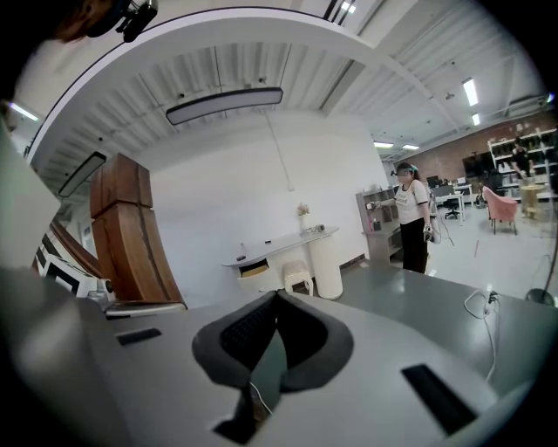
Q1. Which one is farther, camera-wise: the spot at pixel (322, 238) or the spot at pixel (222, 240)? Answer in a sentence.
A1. Checking the spot at pixel (322, 238) against the spot at pixel (222, 240), the farther from the camera turns out to be the spot at pixel (222, 240).

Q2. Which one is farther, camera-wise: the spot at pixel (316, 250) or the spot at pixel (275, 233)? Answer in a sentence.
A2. Checking the spot at pixel (316, 250) against the spot at pixel (275, 233), the farther from the camera turns out to be the spot at pixel (275, 233).

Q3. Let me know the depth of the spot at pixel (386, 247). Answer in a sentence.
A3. From the lens, the spot at pixel (386, 247) is about 1.49 m away.

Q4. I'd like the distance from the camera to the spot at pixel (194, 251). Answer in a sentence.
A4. The scene depth at the spot at pixel (194, 251) is 1.43 m.

